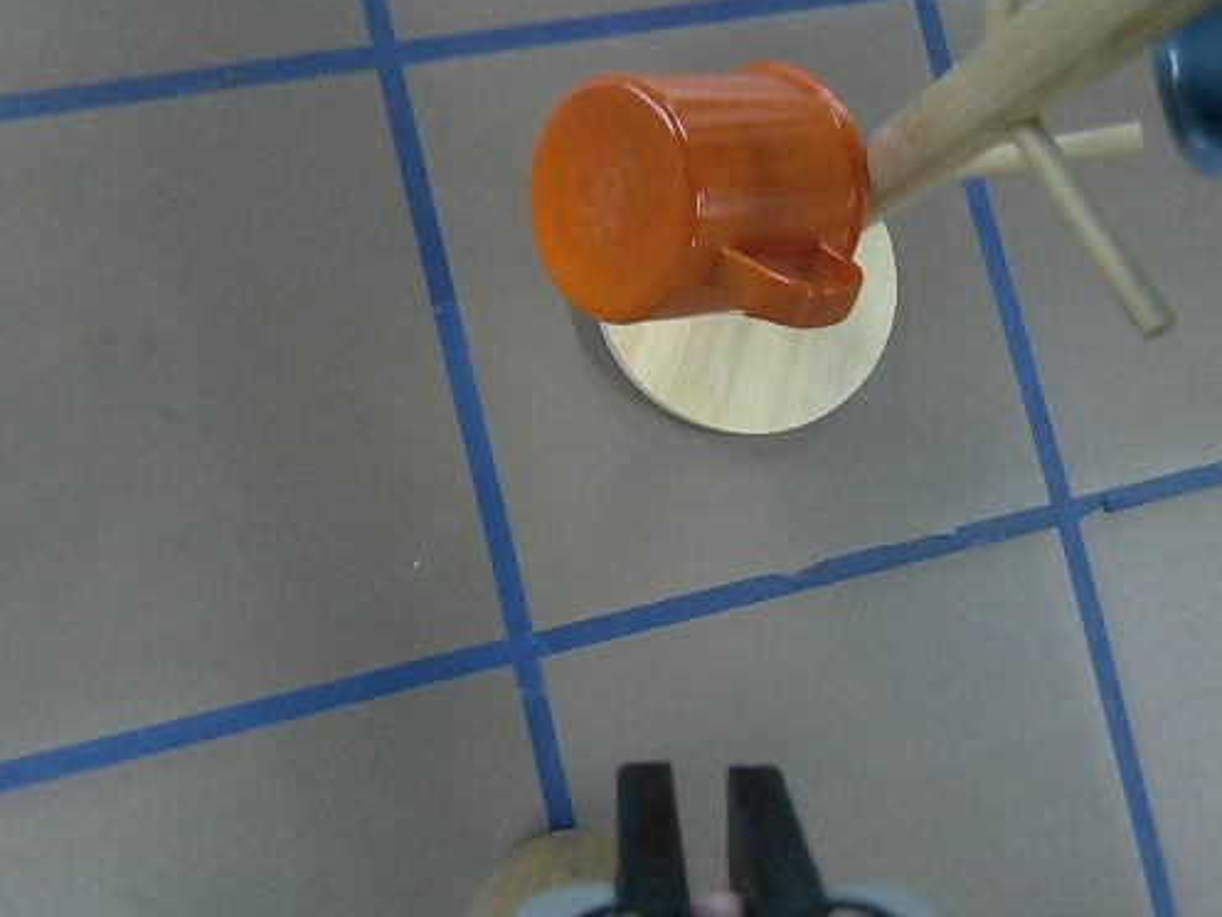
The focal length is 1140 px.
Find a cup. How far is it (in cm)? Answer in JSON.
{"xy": [691, 191], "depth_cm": 28.8}
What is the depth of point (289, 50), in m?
0.45
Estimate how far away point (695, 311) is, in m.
0.31
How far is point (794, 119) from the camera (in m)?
0.31
